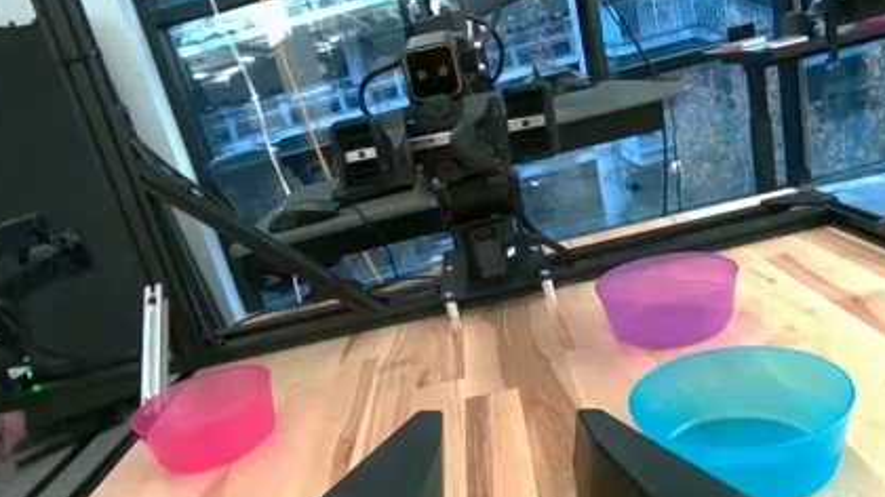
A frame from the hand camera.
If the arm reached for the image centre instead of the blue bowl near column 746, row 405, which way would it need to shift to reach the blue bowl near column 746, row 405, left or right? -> right
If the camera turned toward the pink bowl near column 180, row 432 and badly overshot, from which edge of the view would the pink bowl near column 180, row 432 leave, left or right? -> right
